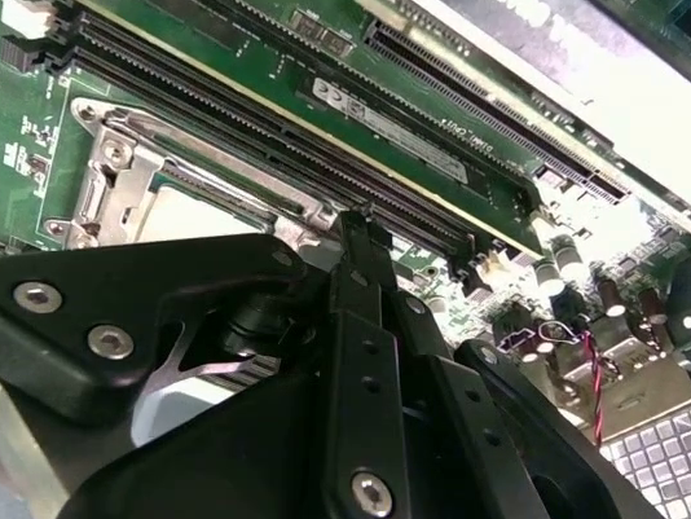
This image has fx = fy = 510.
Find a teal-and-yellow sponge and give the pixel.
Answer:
I'd need a view that shows the teal-and-yellow sponge, and this one doesn't.
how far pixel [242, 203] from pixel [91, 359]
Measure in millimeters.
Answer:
108 millimetres
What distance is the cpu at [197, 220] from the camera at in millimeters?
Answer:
169 millimetres
